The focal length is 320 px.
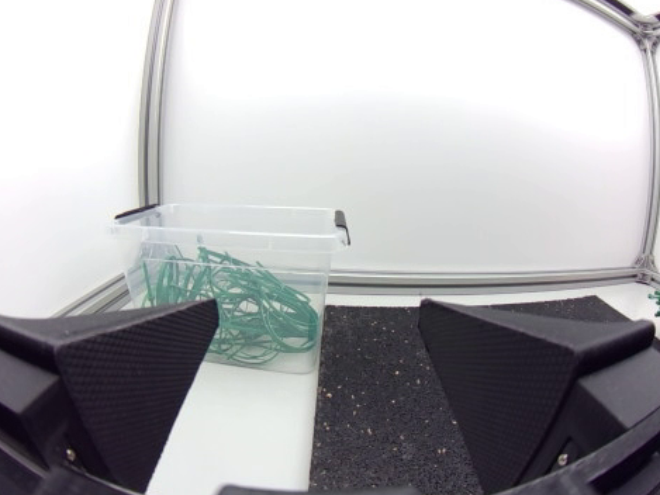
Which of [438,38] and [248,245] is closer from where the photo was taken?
[248,245]

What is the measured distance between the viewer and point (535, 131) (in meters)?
0.57

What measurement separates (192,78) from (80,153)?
11.59 inches

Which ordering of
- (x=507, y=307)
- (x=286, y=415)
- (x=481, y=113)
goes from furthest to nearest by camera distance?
(x=481, y=113) > (x=507, y=307) > (x=286, y=415)

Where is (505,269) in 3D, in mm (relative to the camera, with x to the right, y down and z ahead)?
(402, 56, 652)

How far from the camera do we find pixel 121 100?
0.45 m

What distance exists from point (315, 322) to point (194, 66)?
1.862 feet

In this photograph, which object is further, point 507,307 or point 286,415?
point 507,307

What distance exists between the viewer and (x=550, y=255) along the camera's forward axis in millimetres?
643

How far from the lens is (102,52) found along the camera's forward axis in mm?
361

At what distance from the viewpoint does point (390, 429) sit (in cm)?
26.2

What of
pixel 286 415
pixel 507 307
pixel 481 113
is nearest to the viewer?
pixel 286 415

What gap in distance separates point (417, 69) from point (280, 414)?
2.036 feet

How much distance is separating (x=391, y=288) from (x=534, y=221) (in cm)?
37.1

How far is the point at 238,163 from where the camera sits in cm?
60.1

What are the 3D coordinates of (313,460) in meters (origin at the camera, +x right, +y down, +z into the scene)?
(-0.012, 0.179, 0.224)

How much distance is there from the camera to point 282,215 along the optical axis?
18.46 inches

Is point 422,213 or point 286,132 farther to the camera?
point 422,213

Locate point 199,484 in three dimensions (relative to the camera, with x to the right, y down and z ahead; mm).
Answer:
(-102, 196, 191)

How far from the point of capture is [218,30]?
0.52m

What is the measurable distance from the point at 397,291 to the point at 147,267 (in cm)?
45.1

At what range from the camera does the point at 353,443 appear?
0.807 ft
